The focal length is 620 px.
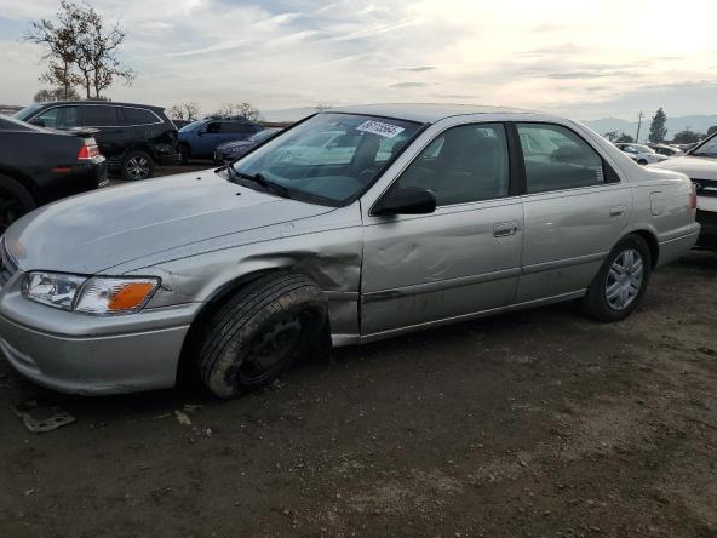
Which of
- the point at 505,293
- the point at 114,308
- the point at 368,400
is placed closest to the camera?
the point at 114,308

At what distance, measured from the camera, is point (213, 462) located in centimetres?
255

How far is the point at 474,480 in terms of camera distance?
2563 millimetres

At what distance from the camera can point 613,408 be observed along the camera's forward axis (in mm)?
3270

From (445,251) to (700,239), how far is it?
154 inches

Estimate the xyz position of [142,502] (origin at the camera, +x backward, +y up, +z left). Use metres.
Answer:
(-2.27, -0.86, 0.80)

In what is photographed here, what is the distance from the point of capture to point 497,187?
147 inches

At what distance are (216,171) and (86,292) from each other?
1761 mm

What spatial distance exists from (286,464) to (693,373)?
261 centimetres

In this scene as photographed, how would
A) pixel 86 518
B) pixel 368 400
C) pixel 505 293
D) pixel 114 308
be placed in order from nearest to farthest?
pixel 86 518
pixel 114 308
pixel 368 400
pixel 505 293

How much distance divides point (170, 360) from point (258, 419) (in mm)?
505

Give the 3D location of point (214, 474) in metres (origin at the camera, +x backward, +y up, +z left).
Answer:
(-2.47, -0.82, 0.57)

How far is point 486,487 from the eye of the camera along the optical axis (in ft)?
8.27

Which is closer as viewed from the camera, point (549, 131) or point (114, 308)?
point (114, 308)

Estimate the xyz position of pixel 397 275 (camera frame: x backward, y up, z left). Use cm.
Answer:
(-331, -4, -21)

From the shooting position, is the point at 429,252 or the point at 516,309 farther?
the point at 516,309

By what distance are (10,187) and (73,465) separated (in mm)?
3619

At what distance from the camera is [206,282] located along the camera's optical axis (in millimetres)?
2747

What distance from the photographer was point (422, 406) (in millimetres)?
3152

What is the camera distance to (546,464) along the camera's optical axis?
2.71 meters

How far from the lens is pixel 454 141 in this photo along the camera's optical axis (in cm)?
364

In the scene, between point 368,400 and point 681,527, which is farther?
point 368,400

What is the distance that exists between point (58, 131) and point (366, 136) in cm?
349
